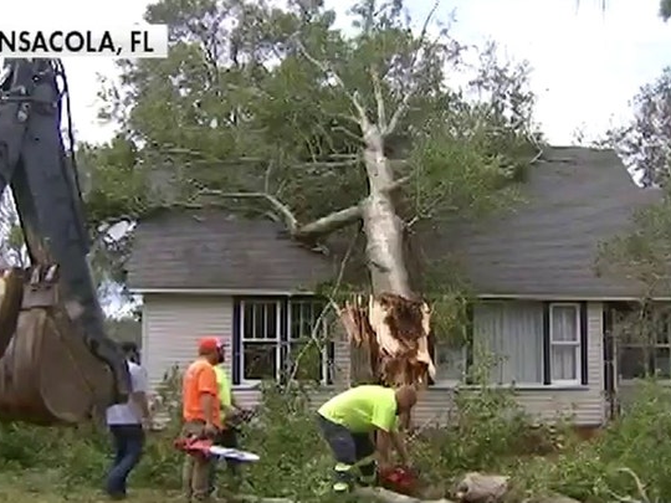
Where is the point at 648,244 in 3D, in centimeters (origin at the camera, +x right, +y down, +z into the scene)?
(497, -12, 2145)

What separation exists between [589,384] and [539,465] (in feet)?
40.0

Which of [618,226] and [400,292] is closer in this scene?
[400,292]

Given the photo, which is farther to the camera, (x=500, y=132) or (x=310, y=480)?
(x=500, y=132)

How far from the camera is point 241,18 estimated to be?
1072 inches

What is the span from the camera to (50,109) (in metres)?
7.45

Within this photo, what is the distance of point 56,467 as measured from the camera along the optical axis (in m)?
16.4

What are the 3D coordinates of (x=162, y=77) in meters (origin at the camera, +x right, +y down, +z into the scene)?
(-2.95, -2.96, 23.03)

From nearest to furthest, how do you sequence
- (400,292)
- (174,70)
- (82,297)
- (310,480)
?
(82,297) < (310,480) < (400,292) < (174,70)

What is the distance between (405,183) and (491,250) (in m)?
4.62

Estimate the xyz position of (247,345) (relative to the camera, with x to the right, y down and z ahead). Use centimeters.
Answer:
(-150, 162, 2316)

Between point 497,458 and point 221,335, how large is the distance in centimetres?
753

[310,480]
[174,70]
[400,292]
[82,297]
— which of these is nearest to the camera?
[82,297]

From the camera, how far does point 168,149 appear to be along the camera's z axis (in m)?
22.1

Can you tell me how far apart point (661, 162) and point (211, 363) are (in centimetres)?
1537

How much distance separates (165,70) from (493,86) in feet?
18.3

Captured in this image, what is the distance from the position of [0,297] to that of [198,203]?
59.7ft

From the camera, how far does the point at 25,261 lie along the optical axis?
700 centimetres

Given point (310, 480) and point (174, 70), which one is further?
point (174, 70)

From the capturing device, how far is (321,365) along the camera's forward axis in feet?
64.2

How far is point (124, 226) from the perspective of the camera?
25.1m

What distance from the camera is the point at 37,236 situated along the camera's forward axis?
7060 mm

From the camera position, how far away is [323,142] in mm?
22003
